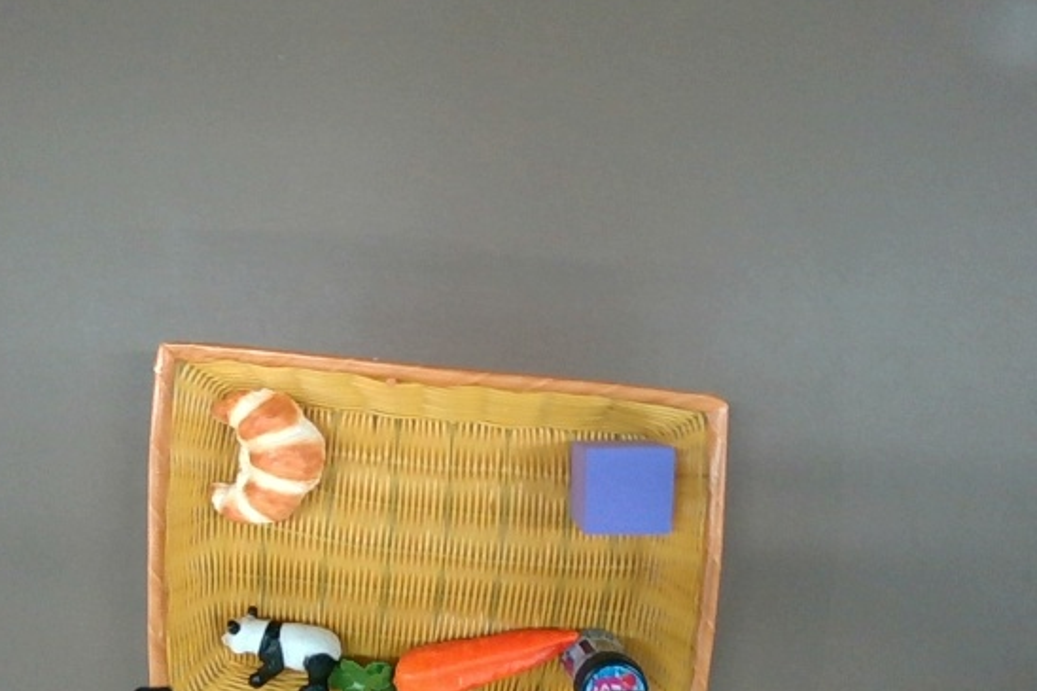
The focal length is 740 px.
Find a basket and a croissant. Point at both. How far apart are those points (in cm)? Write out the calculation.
Basket: pixel (434, 534), depth ≈ 57.0 cm
Croissant: pixel (282, 447), depth ≈ 51.8 cm
Difference across the image ≈ 12.6 cm
Depth difference = 57.0 - 51.8 = 5.2 cm
Total distance = sqrt(difference across the image^2 + depth difference^2) = sqrt(12.6^2 + 5.2^2) = 13.6 cm
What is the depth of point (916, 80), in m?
0.54
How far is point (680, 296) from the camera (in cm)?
55.5
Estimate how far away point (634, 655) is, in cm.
56.6
